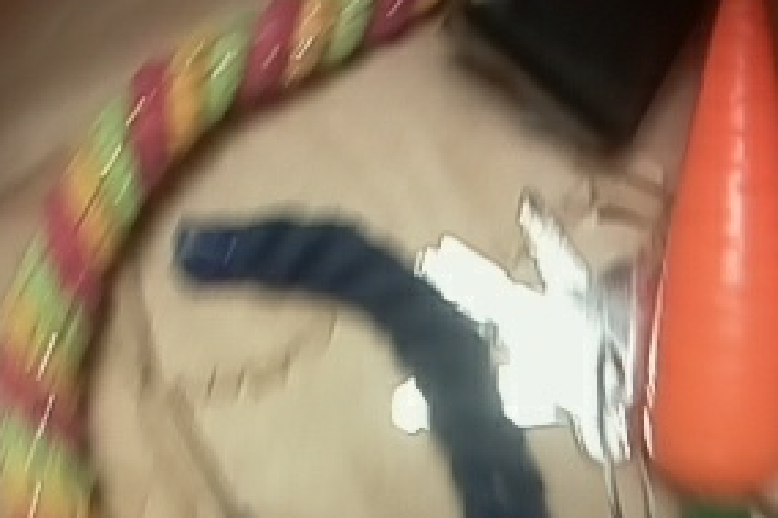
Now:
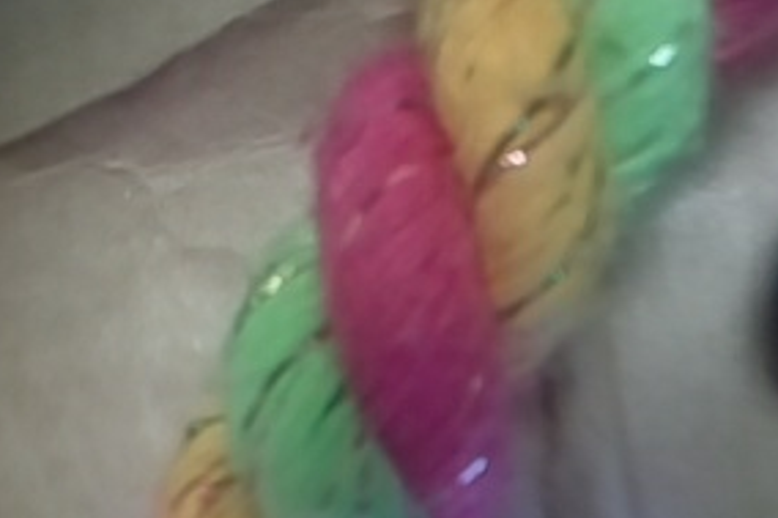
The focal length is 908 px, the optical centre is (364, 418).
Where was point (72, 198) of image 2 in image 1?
out of view
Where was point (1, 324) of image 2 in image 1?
out of view
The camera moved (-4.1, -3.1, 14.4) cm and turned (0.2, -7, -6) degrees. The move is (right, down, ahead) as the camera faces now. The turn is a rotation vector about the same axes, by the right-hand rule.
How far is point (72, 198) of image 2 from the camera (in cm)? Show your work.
Match in image 1: out of view, so can't triangulate
Estimated depth ≈ 6.5 cm
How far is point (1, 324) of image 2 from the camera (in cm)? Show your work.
Match in image 1: out of view, so can't triangulate
Estimated depth ≈ 6.7 cm
